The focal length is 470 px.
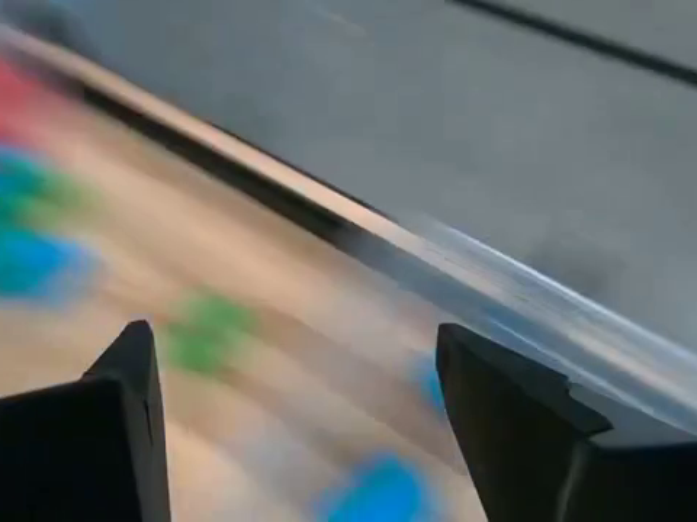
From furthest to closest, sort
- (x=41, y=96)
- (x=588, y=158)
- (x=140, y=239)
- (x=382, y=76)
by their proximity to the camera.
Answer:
1. (x=382, y=76)
2. (x=588, y=158)
3. (x=41, y=96)
4. (x=140, y=239)

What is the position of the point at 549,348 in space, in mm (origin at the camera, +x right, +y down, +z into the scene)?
(139, 61, 338)

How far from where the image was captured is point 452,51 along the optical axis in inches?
62.07

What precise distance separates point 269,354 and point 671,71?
1.658 metres

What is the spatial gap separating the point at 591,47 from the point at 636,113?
0.275 meters

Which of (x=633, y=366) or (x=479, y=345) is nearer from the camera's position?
(x=479, y=345)

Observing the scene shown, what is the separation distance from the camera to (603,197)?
1.348m

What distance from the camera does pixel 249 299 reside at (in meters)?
0.375

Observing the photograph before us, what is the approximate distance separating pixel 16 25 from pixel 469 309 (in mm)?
580

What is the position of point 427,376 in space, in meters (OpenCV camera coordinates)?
(0.057, 0.084, 0.348)

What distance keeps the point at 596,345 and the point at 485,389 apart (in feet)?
0.974

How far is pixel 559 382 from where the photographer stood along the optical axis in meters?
0.079

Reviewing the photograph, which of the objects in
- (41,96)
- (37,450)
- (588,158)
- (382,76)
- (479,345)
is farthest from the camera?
(382,76)

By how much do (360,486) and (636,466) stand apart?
0.300 meters

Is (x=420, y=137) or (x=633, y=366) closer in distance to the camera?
(x=633, y=366)

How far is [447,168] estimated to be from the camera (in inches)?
55.27

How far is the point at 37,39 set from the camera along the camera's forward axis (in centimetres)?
49.7

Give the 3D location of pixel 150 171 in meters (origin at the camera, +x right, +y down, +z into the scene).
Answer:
(-0.185, -0.083, 0.426)

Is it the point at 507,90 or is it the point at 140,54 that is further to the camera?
the point at 140,54

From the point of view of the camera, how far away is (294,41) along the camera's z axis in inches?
64.16

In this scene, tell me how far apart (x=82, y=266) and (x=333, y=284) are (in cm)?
21.9

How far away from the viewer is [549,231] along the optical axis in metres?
1.315

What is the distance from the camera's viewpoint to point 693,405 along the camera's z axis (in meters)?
0.327
